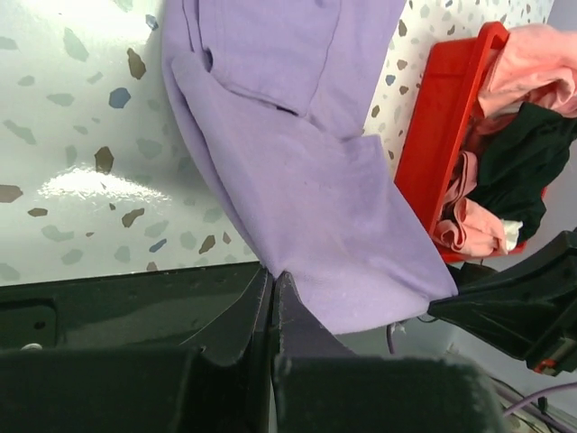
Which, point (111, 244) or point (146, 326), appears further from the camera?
point (146, 326)

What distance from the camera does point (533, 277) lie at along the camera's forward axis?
0.857 ft

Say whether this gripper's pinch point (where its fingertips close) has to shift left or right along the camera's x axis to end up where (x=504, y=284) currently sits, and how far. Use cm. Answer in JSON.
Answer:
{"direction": "right", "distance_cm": 17.4}

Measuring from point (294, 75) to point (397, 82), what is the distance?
0.17 meters

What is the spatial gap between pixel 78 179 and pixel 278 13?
0.671 feet

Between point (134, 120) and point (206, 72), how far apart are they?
0.204ft

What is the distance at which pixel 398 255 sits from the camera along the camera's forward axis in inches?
11.78

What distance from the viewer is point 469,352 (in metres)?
0.80

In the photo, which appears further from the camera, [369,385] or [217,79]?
[217,79]

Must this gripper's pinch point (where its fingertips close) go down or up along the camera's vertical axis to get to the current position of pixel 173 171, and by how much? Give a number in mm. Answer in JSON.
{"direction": "up", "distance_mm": 63}

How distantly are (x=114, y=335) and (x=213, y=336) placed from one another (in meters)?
0.26

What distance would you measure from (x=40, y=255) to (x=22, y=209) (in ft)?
0.11

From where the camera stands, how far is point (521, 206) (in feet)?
1.79

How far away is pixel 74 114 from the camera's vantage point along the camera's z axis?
228mm

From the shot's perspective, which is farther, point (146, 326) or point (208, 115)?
point (146, 326)

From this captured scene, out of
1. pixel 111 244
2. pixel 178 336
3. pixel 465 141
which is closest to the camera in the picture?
pixel 111 244

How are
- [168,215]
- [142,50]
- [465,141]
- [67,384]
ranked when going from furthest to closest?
1. [465,141]
2. [168,215]
3. [142,50]
4. [67,384]

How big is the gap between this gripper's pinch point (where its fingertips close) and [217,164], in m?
0.10

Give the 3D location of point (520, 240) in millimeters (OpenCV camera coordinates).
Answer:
(405, 38, 622)

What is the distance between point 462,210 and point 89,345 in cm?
47.0

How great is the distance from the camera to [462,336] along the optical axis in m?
0.81

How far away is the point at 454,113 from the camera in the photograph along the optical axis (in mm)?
409

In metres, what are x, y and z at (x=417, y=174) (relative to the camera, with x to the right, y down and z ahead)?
(0.159, -0.058, 0.452)

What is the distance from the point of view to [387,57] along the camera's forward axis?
40.2cm

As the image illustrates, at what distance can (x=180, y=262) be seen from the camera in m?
0.31

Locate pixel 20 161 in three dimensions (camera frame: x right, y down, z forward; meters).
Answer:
(-0.172, -0.037, 0.217)

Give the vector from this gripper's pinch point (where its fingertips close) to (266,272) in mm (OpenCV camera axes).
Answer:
(-3, -4, -11)
